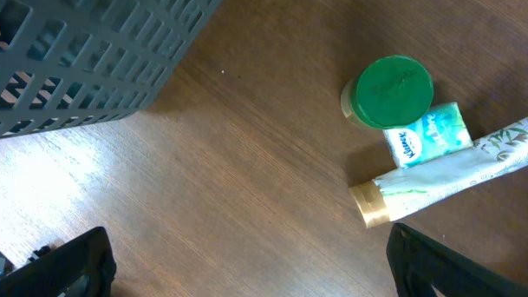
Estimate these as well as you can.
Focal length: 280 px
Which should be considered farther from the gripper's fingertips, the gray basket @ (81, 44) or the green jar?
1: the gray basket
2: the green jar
2: the green jar

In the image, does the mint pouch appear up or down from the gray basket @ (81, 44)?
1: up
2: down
2: down

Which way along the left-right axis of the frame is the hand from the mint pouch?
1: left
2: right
1: left

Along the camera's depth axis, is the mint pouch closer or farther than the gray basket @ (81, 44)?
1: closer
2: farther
2: farther

